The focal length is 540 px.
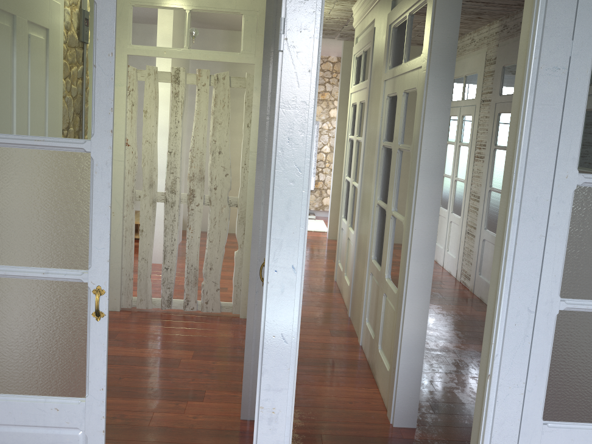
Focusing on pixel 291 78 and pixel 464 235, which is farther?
pixel 464 235

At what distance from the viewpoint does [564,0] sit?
1667mm

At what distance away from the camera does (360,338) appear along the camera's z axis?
4.36 metres

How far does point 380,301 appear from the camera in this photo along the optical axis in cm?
376

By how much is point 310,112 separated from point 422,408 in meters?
2.44

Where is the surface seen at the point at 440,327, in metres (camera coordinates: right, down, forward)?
(1.30, 0.95, 4.90)

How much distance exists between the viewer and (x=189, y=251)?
4692 mm

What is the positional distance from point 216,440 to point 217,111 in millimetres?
2607

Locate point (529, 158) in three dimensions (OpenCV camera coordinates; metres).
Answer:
(0.76, -0.21, 1.75)

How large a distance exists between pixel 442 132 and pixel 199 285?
11.2 feet

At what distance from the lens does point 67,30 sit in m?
1.65

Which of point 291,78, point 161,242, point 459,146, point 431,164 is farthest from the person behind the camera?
point 459,146

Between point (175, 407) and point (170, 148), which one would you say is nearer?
point (175, 407)

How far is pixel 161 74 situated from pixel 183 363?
2326 mm

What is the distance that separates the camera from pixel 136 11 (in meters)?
6.78

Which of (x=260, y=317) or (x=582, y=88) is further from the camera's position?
(x=260, y=317)

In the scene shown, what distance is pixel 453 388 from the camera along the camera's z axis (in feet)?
12.3

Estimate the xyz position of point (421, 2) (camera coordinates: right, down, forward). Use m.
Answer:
(0.73, -1.28, 3.11)

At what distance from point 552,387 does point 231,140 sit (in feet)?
21.7

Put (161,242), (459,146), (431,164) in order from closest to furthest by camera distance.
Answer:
(431,164) < (161,242) < (459,146)

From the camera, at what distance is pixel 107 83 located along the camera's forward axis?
1.67 metres

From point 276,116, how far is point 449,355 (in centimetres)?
319

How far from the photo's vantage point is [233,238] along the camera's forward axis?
791 centimetres
